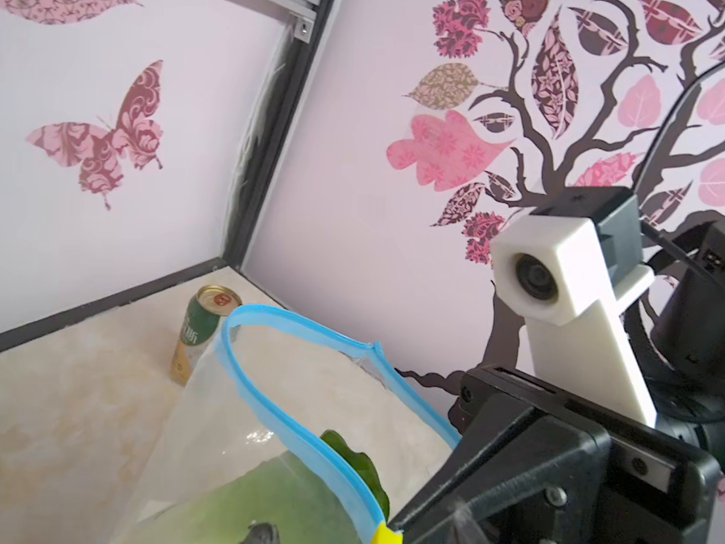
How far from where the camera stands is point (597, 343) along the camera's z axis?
0.530 ft

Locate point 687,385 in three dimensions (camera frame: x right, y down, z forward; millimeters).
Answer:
(152, 50, 203)

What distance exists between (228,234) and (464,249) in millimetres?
445

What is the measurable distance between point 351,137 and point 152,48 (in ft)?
1.01

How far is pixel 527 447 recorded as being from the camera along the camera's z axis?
156mm

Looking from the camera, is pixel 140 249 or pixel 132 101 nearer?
pixel 132 101

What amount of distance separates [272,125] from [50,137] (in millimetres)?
355

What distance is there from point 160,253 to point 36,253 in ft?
0.65

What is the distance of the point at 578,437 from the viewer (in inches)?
6.04

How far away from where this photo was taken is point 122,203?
60.1cm

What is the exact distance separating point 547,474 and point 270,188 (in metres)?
0.74

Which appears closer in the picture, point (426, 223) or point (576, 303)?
point (576, 303)

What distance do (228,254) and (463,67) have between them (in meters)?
0.52

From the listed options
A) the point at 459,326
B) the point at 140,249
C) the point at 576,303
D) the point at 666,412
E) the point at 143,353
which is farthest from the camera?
the point at 459,326

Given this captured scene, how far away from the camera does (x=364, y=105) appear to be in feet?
2.33

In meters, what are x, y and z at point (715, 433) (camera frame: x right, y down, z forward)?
(0.164, 0.071, 0.201)

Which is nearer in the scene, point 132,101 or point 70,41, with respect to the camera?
point 70,41

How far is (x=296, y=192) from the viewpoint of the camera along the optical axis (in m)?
0.80

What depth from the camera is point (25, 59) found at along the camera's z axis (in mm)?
418

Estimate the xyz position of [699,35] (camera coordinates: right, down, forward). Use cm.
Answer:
(39.3, -25.6, 52.7)

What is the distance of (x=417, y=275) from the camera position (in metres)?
0.73

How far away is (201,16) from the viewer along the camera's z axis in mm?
560

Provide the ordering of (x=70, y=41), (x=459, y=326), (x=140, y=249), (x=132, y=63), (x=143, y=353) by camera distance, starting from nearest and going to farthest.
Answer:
(x=70, y=41) < (x=132, y=63) < (x=143, y=353) < (x=140, y=249) < (x=459, y=326)
